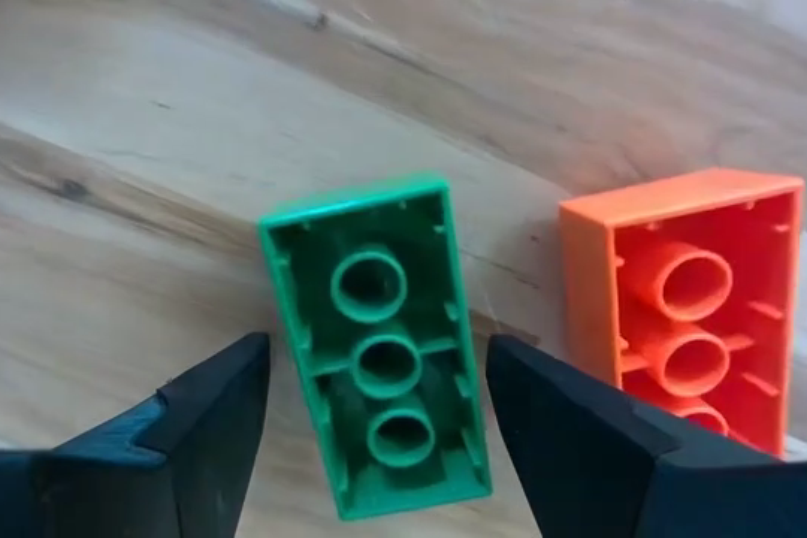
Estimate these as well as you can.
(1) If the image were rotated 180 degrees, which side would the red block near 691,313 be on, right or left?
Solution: Left.
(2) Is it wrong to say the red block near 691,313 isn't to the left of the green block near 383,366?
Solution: No.
